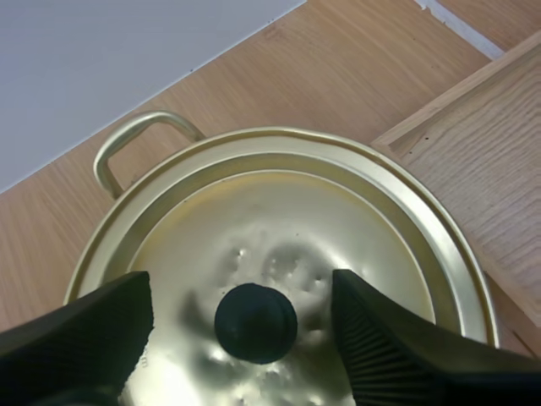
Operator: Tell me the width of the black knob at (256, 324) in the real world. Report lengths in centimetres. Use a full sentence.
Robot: The real-world width of the black knob at (256, 324) is close to 3.0 cm.
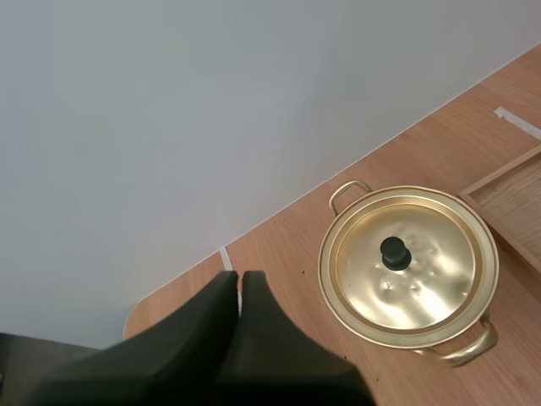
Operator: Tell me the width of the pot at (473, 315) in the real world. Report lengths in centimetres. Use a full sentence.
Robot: The real-world width of the pot at (473, 315) is close to 16.8 cm.
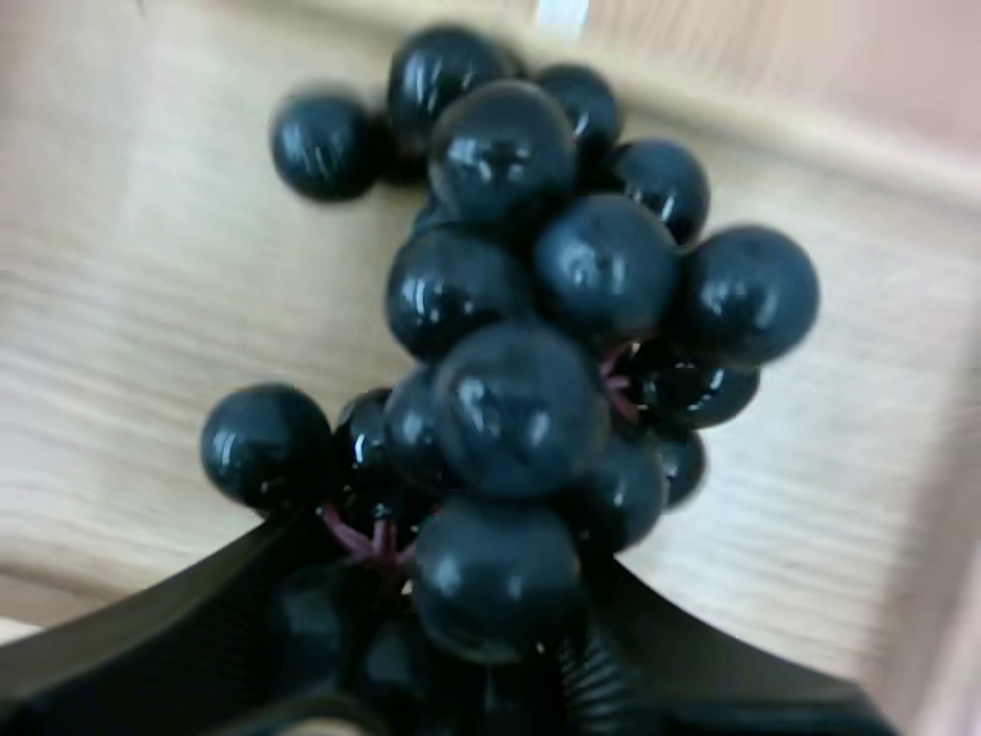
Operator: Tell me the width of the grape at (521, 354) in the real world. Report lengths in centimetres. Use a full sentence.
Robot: The real-world width of the grape at (521, 354) is close to 2.5 cm.
